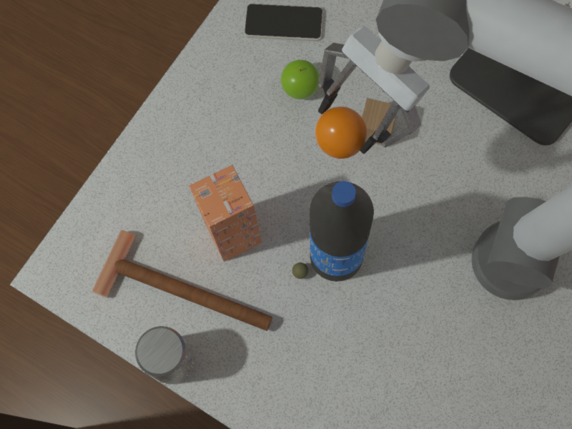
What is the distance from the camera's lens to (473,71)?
1401 millimetres

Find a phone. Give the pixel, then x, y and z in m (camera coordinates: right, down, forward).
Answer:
[283,22], at (-0.005, -0.347, 1.444)

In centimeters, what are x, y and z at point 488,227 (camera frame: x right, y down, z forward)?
(32.7, 2.1, 128.9)

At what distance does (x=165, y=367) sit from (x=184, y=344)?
0.138 ft

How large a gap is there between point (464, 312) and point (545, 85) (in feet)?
1.405

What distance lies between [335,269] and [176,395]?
1049 millimetres

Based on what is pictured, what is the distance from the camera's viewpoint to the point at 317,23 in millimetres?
1442

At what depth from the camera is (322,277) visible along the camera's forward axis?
1303mm

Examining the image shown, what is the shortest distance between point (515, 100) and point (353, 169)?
0.307 m

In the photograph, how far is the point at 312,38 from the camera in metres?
1.433

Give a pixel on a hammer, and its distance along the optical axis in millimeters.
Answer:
(170, 285), 1282 millimeters

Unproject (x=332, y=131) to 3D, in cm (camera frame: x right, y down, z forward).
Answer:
(6.0, -10.6, 102.6)

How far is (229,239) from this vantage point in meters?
1.224

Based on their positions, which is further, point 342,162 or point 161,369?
point 342,162

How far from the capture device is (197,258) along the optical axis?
1.321m

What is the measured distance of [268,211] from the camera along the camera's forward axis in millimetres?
1343

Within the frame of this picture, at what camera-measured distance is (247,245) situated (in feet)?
4.268

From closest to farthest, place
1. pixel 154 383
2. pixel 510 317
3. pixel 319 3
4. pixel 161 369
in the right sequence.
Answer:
pixel 161 369 → pixel 510 317 → pixel 319 3 → pixel 154 383

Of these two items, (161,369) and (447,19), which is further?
(161,369)
